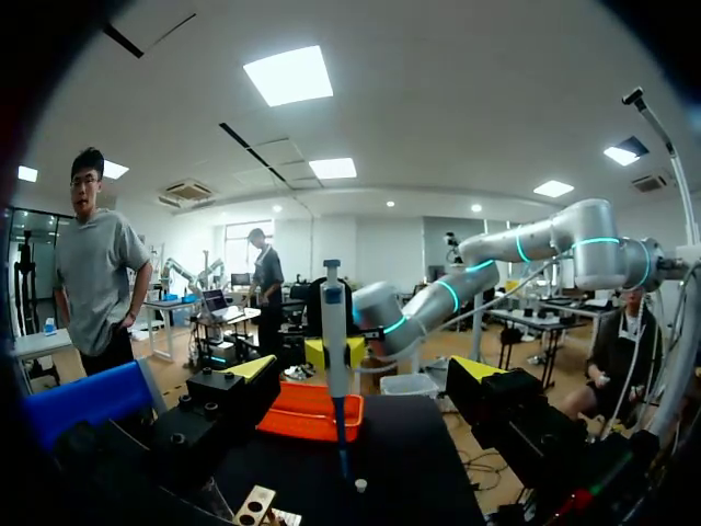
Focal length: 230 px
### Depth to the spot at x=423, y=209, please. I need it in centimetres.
476.0

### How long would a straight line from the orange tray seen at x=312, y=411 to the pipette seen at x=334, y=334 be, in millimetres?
517

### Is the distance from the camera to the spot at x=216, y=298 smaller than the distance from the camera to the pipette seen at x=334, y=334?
no

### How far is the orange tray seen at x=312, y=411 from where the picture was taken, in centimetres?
58.3

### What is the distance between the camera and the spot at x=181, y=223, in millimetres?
4144

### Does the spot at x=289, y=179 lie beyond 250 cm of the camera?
yes

